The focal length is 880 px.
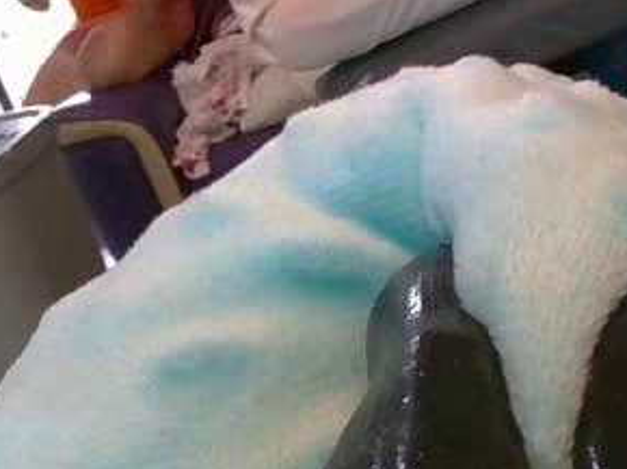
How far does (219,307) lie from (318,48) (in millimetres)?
813

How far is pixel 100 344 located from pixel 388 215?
0.037 m

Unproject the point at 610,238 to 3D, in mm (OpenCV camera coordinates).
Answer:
(25, 0, 72)

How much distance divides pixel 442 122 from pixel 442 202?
0.013 m

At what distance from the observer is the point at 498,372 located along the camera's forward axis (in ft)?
0.217

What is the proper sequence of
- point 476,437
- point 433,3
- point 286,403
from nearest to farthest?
point 476,437
point 286,403
point 433,3

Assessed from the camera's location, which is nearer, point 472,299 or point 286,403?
point 472,299

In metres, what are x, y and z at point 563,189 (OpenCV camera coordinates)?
(0.022, -0.004, 0.076)

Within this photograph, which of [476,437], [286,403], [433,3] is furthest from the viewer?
[433,3]

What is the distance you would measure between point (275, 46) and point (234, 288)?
82.9cm

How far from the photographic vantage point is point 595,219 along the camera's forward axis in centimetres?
7.3

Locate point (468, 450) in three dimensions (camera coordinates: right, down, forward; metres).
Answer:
(0.011, 0.015, 0.059)

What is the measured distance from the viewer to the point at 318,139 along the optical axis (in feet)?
0.389

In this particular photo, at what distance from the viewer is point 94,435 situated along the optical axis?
9.4 cm

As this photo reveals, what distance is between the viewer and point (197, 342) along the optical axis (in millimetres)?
102

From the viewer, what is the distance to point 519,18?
790mm

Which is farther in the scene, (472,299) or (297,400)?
(297,400)

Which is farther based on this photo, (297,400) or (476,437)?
(297,400)

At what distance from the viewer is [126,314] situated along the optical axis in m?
0.110

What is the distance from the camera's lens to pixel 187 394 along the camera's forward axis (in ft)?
0.318

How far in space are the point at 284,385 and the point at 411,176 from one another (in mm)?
29

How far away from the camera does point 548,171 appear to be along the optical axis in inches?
3.11
